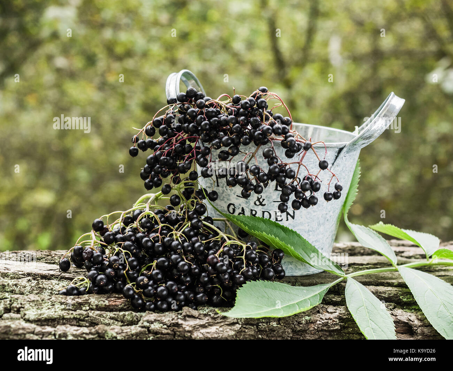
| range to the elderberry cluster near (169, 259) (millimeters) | 352 |
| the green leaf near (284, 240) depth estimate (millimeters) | 371 |
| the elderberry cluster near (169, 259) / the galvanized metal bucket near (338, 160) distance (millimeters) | 126 |
